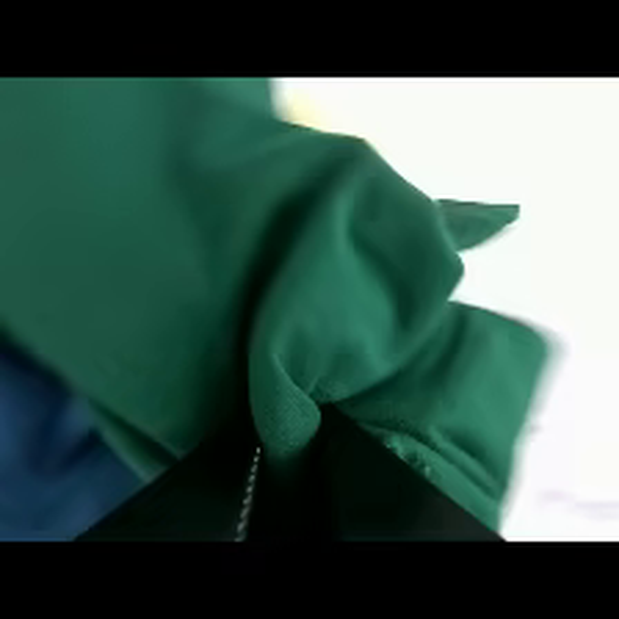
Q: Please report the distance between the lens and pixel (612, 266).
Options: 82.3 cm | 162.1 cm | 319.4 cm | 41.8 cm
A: 41.8 cm
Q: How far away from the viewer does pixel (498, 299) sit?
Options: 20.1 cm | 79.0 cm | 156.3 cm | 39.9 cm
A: 39.9 cm
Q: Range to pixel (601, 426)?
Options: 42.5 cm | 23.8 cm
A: 42.5 cm
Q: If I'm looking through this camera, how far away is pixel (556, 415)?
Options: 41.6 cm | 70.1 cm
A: 41.6 cm
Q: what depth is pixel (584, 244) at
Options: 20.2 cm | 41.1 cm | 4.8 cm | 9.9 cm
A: 41.1 cm
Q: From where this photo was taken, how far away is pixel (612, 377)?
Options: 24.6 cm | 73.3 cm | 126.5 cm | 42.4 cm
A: 42.4 cm
